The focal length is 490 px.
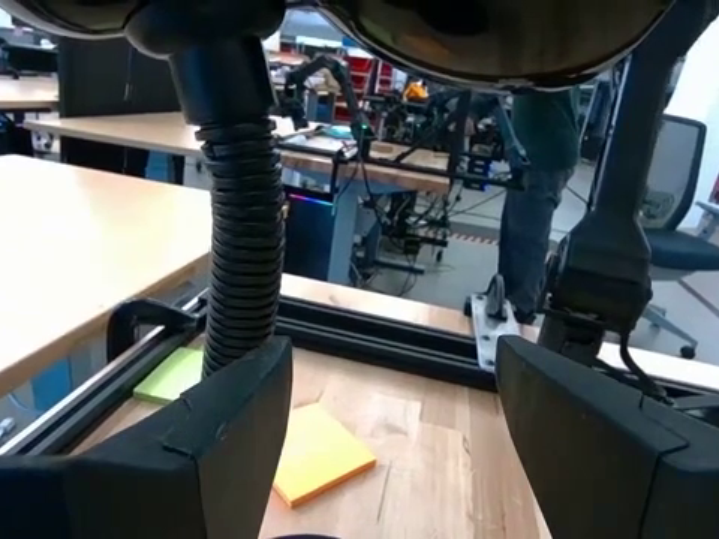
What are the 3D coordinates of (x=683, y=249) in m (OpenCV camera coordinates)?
(1.507, -0.094, 2.246)

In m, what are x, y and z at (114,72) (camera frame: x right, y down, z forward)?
(-1.105, -0.888, 2.170)

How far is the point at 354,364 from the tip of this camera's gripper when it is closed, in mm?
374

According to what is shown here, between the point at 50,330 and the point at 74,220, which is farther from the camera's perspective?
the point at 74,220

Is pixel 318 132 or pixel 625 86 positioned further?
pixel 318 132

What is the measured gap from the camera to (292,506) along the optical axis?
1.009ft

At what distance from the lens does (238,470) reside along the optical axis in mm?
72

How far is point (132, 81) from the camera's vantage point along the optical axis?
90.21 inches

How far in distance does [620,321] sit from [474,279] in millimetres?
2729

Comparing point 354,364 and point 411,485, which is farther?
point 354,364

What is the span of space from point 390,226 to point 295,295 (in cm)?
268.9

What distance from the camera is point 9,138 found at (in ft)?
7.237

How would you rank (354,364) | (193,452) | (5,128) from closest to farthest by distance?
(193,452) → (354,364) → (5,128)

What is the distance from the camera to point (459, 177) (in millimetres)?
1869

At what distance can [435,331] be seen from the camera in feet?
1.728

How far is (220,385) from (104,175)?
1.231 meters

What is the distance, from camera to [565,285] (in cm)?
41.8

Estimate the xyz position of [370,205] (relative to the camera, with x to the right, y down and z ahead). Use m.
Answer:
(0.048, -0.278, 2.124)

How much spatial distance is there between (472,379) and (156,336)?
0.300m

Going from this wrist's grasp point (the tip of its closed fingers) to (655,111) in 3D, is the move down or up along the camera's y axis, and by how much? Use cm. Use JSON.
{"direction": "up", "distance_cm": 15.6}

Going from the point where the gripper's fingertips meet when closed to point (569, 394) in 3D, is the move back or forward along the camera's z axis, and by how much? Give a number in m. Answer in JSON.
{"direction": "back", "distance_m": 0.033}

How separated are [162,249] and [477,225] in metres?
3.115

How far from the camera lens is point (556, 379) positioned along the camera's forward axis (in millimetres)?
82

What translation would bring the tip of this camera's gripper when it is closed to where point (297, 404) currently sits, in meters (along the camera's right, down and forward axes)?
(-0.062, 0.094, 0.296)

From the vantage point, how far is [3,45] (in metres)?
3.043

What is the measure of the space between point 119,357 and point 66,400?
0.064 metres

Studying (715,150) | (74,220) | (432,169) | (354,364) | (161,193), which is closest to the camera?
(354,364)
